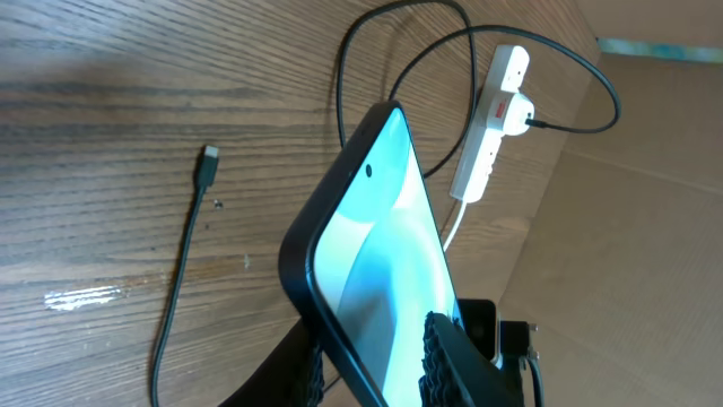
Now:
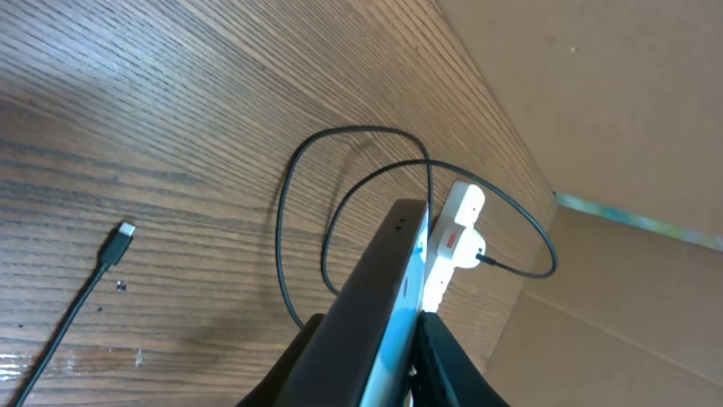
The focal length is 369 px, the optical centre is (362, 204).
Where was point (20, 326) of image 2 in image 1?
[153, 249]
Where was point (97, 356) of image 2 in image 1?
[215, 265]
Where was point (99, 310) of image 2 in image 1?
[207, 227]
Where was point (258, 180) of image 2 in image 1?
[312, 81]
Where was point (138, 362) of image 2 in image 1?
[247, 265]
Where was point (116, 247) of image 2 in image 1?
[207, 169]
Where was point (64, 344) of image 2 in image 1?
[190, 258]
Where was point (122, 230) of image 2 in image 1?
[208, 153]
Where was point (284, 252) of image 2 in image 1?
hidden
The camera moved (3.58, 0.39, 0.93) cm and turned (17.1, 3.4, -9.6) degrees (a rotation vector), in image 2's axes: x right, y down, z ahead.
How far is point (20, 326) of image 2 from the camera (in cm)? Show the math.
Same point in image 1: (153, 249)
Lens distortion: small
Without the rotation = (153, 249) rotated by (-17.1, -3.4, 9.6) degrees = (91, 329)
Disparity in x = 91 - 20 = 71 px
Pixels from centre = 91 - 362 = -271 px
Depth = (focal length × move right - pixels from centre × move ahead) / disparity = (369 × 3.58 - (-271) × 0.93) / 71 = (1321.02 - (-252.03)) / 71 = 1573.05 / 71 = 22.2 cm
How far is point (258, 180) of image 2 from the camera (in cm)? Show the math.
Same point in image 1: (312, 81)
Lens distortion: small
Without the rotation = (312, 81) rotated by (-17.1, -3.4, 9.6) degrees = (304, 186)
Disparity in x = 304 - 258 = 46 px
Pixels from centre = 304 - 362 = -58 px
Depth = (focal length × move right - pixels from centre × move ahead) / disparity = (369 × 3.58 - (-58) × 0.93) / 46 = (1321.02 - (-53.94)) / 46 = 1374.96 / 46 = 29.9 cm
